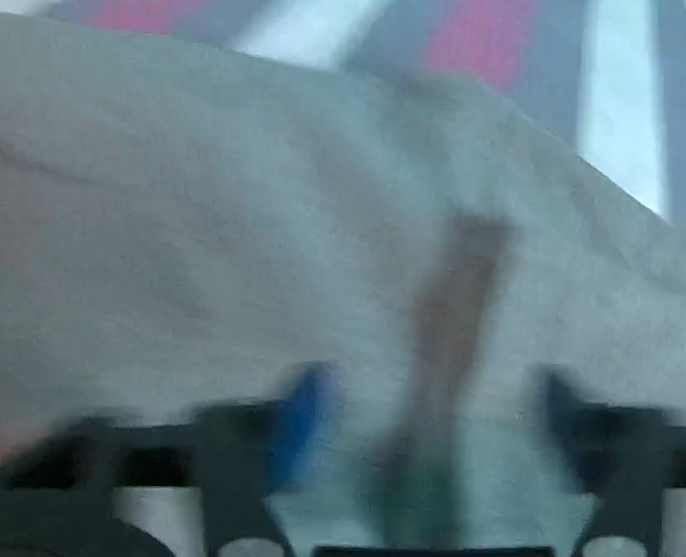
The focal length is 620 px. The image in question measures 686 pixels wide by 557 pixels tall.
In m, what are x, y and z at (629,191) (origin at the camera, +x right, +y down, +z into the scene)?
(0.159, -0.048, 0.314)

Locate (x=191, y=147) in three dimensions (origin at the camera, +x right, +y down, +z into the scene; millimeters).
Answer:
(-66, -55, 255)

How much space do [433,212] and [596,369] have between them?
0.10 metres

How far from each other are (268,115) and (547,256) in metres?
0.14

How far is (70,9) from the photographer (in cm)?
33.0

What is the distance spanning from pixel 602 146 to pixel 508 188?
99 millimetres

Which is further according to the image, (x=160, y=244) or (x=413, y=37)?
(x=413, y=37)

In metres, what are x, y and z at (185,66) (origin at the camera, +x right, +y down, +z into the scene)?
(-0.079, -0.101, 0.281)

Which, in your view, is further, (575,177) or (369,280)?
(575,177)

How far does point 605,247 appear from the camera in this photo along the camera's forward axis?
0.27 metres

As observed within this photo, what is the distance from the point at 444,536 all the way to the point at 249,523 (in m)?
0.14

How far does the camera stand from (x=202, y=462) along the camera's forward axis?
0.08 metres

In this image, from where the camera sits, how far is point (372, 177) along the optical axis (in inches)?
10.63

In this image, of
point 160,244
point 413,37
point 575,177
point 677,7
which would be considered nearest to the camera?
point 160,244

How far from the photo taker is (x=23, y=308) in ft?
0.70

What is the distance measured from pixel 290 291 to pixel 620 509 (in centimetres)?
18.3

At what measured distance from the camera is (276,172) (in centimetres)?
26.5

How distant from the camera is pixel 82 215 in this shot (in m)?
0.23

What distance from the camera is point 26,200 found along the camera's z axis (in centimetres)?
23.2

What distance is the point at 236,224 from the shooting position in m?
0.25

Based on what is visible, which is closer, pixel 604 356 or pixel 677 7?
pixel 604 356

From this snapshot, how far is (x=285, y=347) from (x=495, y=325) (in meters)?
0.08

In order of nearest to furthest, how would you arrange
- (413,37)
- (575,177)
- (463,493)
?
(463,493), (575,177), (413,37)
